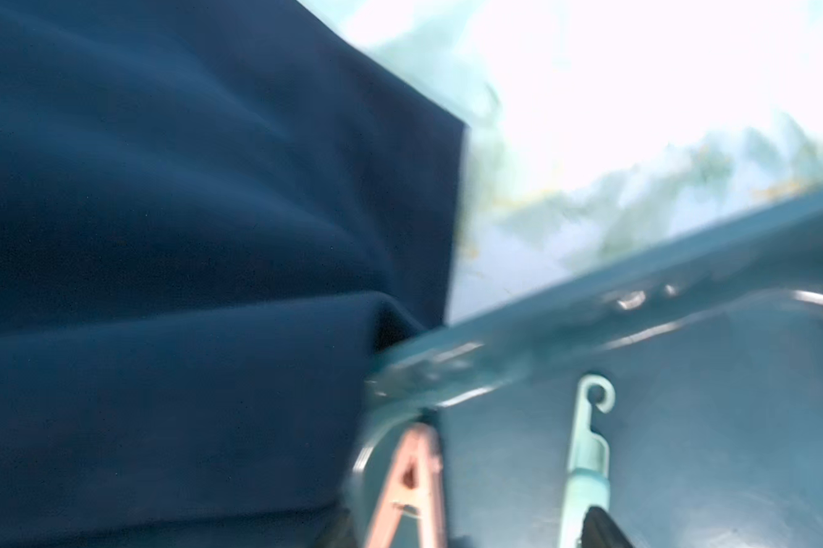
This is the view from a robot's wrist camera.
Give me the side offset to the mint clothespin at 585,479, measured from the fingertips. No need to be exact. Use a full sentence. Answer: The horizontal offset in the image from the tool tip to the mint clothespin at 585,479 is 4 cm right.
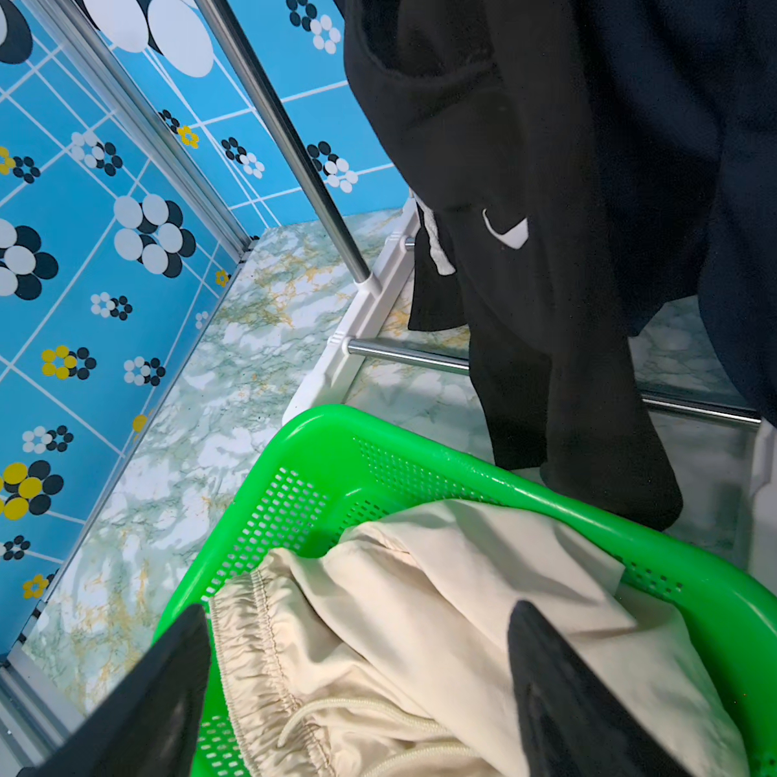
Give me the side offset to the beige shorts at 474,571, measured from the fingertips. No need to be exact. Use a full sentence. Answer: The horizontal offset in the image from the tool tip to the beige shorts at 474,571 is 7 cm right.
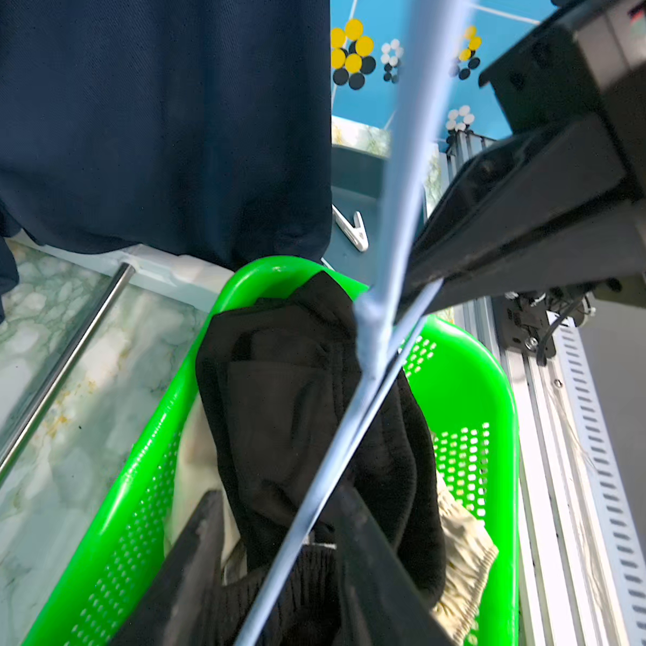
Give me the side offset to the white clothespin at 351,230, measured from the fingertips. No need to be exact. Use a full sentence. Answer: The horizontal offset in the image from the tool tip to the white clothespin at 351,230 is 11 cm right.
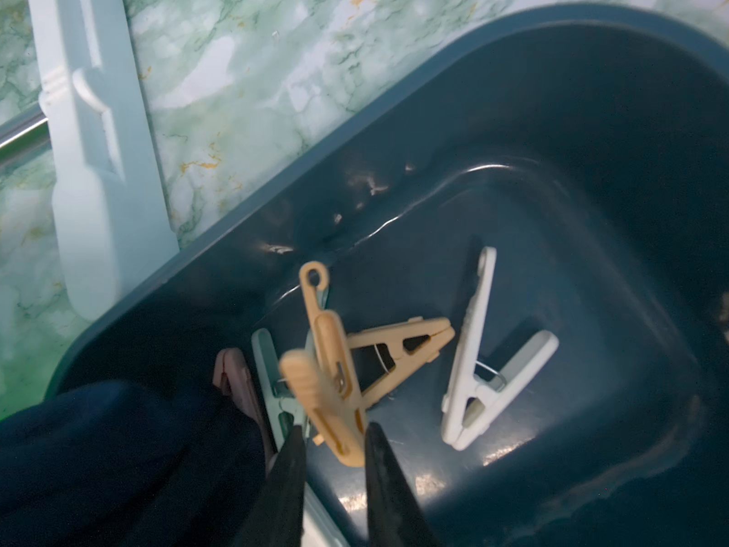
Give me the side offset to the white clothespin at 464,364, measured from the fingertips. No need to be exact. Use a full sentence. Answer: The horizontal offset in the image from the tool tip to the white clothespin at 464,364 is 6 cm right.
